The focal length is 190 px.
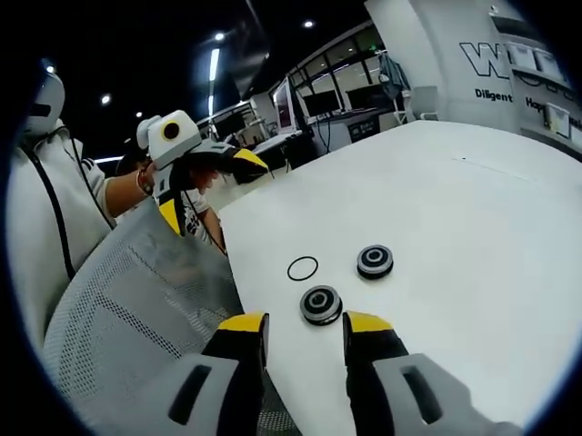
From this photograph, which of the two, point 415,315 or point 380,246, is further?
point 380,246

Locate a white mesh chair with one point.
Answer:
[117,300]

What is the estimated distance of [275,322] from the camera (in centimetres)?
19.6

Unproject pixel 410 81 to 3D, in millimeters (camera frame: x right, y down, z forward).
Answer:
(1349, -1721, 1562)

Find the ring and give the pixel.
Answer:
(303,268)

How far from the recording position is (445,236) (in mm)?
202

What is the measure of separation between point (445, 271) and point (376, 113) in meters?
2.381

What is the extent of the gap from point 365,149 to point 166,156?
608 millimetres

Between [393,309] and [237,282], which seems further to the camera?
[237,282]

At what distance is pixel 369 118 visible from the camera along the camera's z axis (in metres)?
1.952

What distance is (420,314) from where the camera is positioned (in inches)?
5.59

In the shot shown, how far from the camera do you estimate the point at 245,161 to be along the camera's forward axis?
21.2 centimetres

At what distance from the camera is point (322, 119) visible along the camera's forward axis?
95.04 inches

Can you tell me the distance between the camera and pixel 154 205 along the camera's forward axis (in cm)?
27.4

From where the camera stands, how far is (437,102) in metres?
1.386

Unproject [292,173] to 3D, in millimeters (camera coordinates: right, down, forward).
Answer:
(-24, -166, 638)

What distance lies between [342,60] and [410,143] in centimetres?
389.9

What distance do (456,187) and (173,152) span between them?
1.545ft
